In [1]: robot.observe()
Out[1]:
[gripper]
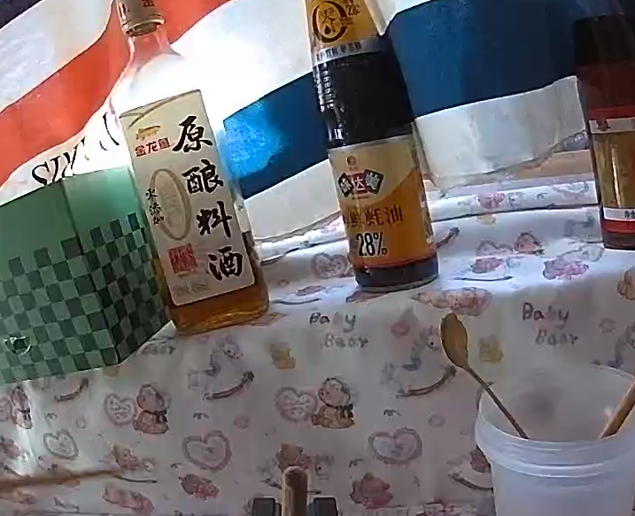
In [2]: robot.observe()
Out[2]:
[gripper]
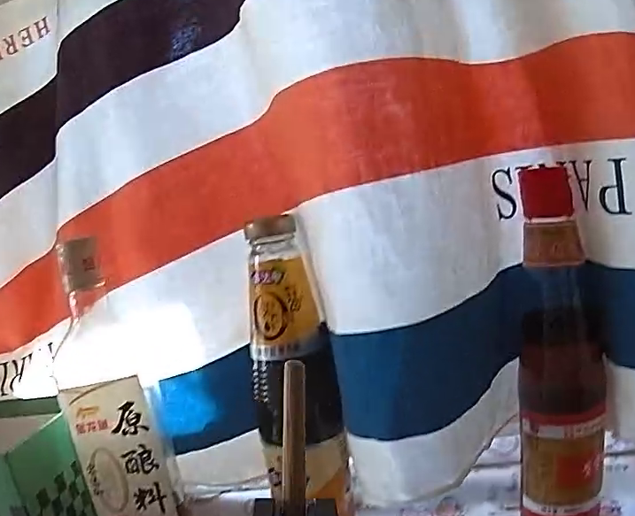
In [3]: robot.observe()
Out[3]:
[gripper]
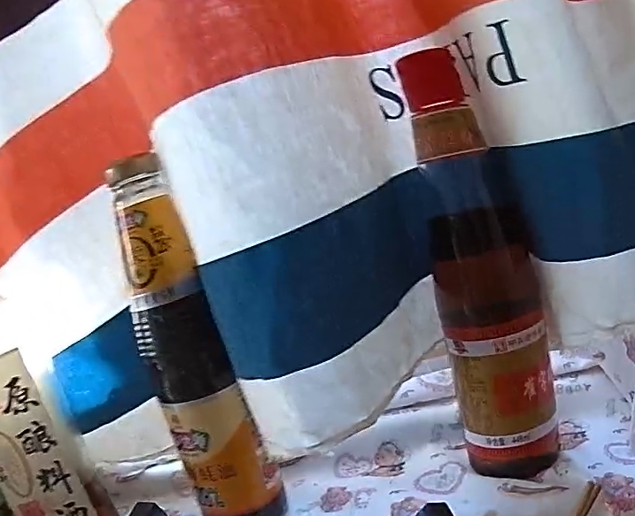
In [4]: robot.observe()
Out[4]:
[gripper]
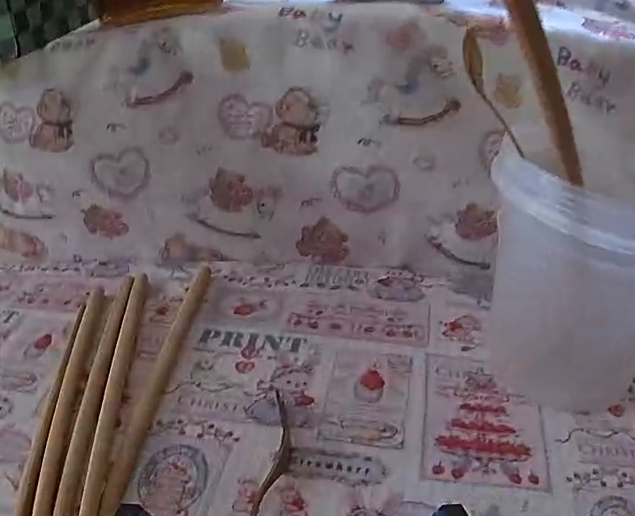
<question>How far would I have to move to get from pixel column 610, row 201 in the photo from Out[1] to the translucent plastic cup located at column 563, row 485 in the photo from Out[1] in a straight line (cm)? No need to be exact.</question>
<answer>21 cm</answer>
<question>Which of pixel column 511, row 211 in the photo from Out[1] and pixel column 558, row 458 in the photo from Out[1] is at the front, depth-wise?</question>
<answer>It looks like pixel column 558, row 458 in the photo from Out[1] is nearer.</answer>
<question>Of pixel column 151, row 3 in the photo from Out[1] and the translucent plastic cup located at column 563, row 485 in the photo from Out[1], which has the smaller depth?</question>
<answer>That's the translucent plastic cup located at column 563, row 485 in the photo from Out[1].</answer>
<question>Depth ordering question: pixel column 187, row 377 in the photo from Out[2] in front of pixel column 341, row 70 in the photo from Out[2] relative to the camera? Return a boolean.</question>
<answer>False</answer>
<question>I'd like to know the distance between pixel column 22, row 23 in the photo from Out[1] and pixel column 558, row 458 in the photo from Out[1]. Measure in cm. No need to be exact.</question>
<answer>Somewhere around 49 cm.</answer>
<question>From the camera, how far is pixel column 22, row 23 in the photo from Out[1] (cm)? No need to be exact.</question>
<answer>That's 39 cm.</answer>
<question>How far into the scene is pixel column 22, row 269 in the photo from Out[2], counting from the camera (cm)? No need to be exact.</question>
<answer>I'd say 42 cm.</answer>
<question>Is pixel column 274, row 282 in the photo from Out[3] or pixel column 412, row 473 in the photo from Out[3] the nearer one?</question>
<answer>Should be pixel column 274, row 282 in the photo from Out[3].</answer>
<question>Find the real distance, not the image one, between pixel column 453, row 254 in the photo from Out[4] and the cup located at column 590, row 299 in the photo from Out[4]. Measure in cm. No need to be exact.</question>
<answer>It comes to 12 cm.</answer>
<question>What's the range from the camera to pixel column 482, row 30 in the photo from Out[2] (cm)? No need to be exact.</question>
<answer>Maybe 34 cm.</answer>
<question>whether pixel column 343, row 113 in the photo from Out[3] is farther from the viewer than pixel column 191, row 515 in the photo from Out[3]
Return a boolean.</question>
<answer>False</answer>
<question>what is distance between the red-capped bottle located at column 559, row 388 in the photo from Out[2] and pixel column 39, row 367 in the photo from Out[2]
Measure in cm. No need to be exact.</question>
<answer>41 cm or so.</answer>
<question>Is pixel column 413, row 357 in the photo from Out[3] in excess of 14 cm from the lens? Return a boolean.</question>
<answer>True</answer>
